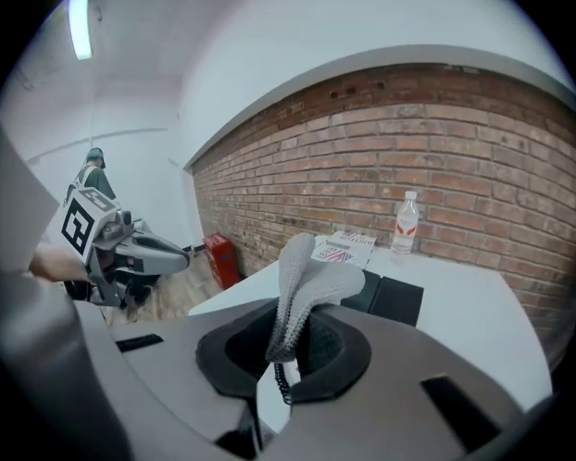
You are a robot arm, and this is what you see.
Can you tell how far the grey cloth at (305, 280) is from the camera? Somewhere near 10.0 cm.
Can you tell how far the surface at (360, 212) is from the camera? Somewhere near 52.9 cm.
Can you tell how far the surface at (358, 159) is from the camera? Somewhere near 47.3 cm.
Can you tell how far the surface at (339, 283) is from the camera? Somewhere near 9.6 cm.
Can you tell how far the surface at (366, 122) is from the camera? Somewhere near 40.6 cm.
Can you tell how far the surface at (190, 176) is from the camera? Somewhere near 197.1 cm.
